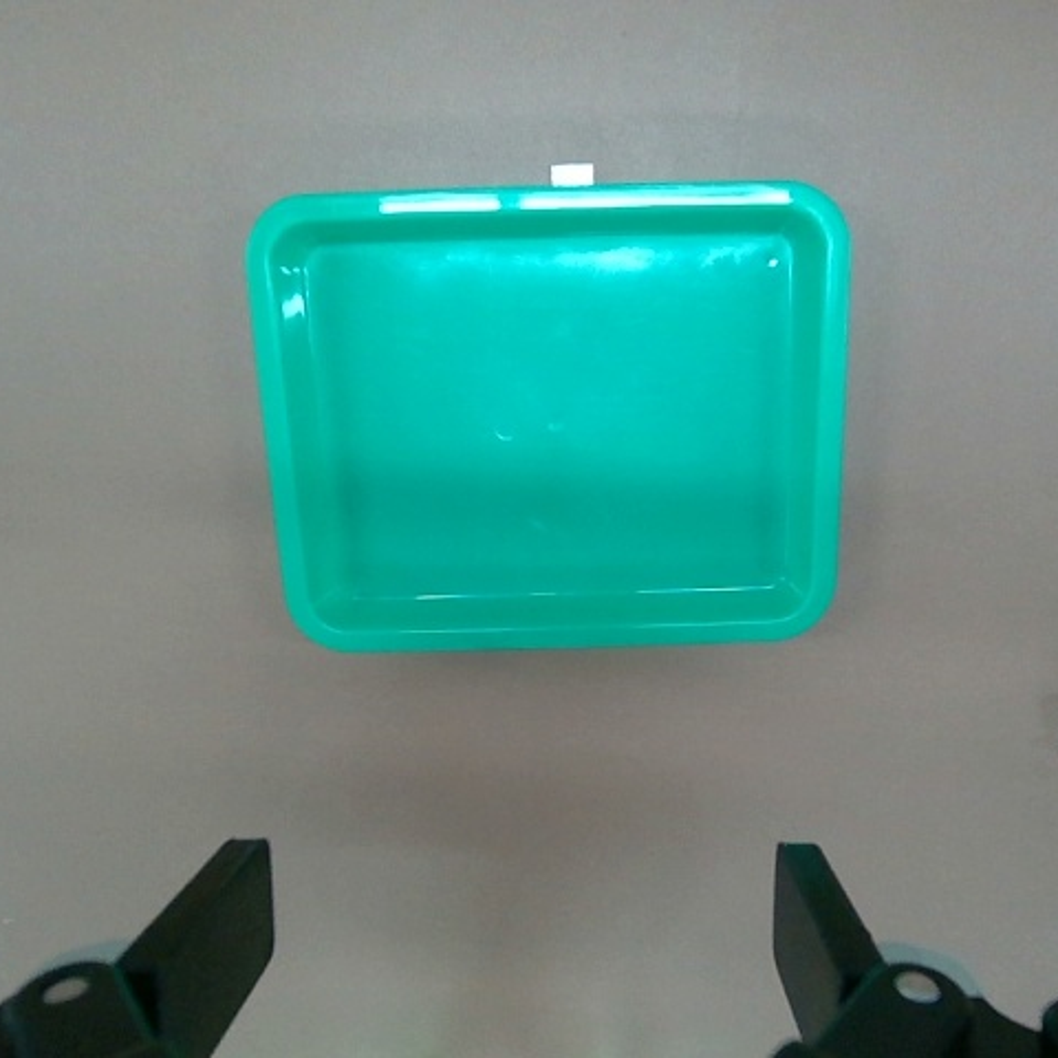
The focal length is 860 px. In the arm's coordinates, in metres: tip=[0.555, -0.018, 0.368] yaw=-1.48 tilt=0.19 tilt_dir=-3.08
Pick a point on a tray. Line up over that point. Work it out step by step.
Tray: at (552, 406)
Where the gripper would land: (565, 472)
Offset right in the image ≈ -0.007 m
Offset up in the image ≈ 0.040 m
Image right, in the arm's axes = (cos(yaw), sin(yaw)) = (cos(-1.48), sin(-1.48)) = (0.091, -0.996)
Image up, in the arm's axes = (-sin(yaw), cos(yaw)) = (0.996, 0.091)
Move = offset right * image right + offset up * image up = -0.007 * (0.091, -0.996) + 0.040 * (0.996, 0.091) = (0.039, 0.011) m
Goal = tip + move = (0.555, -0.018) + (0.039, 0.011) = (0.594, -0.007) m
Distance to move = sqrt(0.039^2 + 0.011^2) = 0.041 m
Lined up already (within 0.02 m)? 0.041 >= 0.02, so no
